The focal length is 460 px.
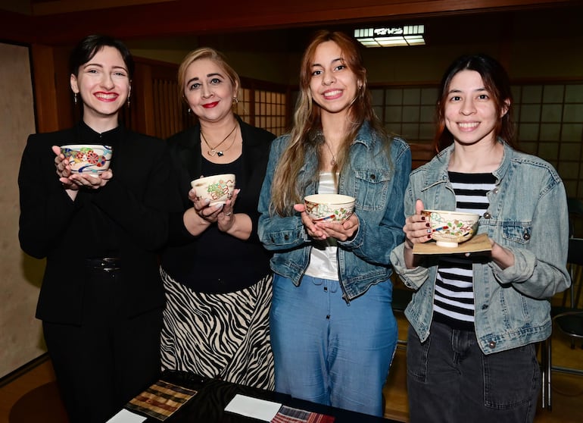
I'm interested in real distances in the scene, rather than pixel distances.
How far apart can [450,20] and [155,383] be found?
23.3ft

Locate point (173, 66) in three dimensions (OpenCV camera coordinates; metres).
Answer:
(-1.12, -1.38, 4.39)

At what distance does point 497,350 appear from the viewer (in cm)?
128

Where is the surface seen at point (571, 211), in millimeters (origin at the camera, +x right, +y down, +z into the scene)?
(1950, -3, 3229)

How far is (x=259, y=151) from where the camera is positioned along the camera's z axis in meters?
1.88

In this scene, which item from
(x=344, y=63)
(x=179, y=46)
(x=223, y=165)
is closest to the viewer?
(x=344, y=63)

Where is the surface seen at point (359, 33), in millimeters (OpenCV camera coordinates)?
(845, -2215, 5777)

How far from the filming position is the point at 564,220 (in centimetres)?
125

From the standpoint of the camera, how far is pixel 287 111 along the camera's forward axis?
317 inches

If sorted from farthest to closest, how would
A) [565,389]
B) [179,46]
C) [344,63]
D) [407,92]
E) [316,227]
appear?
[407,92], [179,46], [565,389], [344,63], [316,227]

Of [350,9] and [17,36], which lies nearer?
[350,9]

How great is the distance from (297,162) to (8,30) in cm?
219

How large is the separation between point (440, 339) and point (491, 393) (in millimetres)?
192

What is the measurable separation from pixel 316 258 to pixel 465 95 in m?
0.69

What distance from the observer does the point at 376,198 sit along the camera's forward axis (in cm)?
156

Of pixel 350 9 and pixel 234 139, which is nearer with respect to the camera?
pixel 234 139

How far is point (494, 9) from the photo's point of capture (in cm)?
209

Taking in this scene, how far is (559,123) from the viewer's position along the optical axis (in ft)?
22.3

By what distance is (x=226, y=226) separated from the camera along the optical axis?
5.39 ft

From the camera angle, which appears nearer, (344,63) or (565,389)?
(344,63)

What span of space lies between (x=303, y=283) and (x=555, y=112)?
6.71 metres

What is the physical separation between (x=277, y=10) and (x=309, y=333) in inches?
67.5

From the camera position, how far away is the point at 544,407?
8.36 feet
